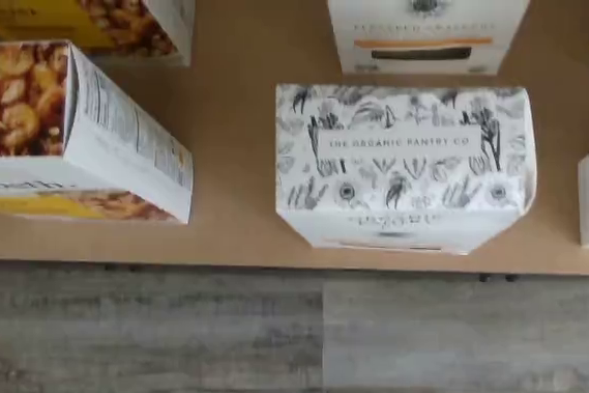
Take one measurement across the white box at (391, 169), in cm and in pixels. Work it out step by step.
Physical size ≈ 12.1 cm
Opposite edges: (278, 168), (535, 171)
Apparent size = √((535 - 278)² + (171 - 168)²) = 257 px
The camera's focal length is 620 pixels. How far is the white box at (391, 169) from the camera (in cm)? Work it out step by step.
Depth = focal length · physical size / apparent size = 620 · 12.1 / 257 = 29.2 cm
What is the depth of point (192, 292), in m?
0.563
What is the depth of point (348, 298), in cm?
55.0
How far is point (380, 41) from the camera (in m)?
0.429
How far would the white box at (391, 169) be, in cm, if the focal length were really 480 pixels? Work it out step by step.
Depth = focal length · physical size / apparent size = 480 · 12.1 / 257 = 22.6 cm
